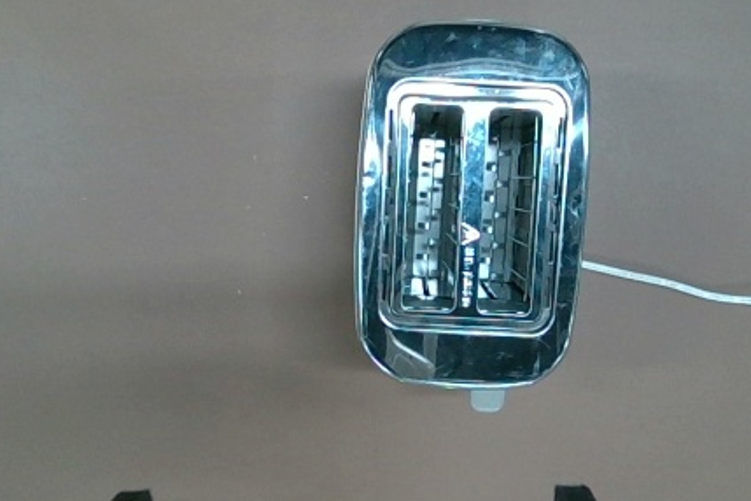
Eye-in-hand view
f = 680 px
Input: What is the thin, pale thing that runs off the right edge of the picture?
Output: It is a power cord.
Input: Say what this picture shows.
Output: A shiny two-slot toaster is seen from above on a plain brownish surface.
Input: Checking alignment with the toaster at x=473, y=225: does the arm go left or right?
Output: right
Input: how much up/down does the arm need to go, in the gripper's own frame, to face the toaster at x=473, y=225 straight on
[m] Round it.
Output: up: 0.04
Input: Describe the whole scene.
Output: A shiny metal toaster with two empty slots sits on a plain brownish-grey surface, viewed from above. A light-coloured cord leads from it to the right, and a small grey lever sticks out at its lower end. Two dark tips, likely the gripper's, show at the bottom edge.
Input: Given the gripper's current pointing direction, how far ahead of the fingertips is the toaster at x=473, y=225 (m)? Round it. Number only.
Output: 0.31
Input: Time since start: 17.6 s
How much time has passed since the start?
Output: 17.6 seconds have passed since the start.
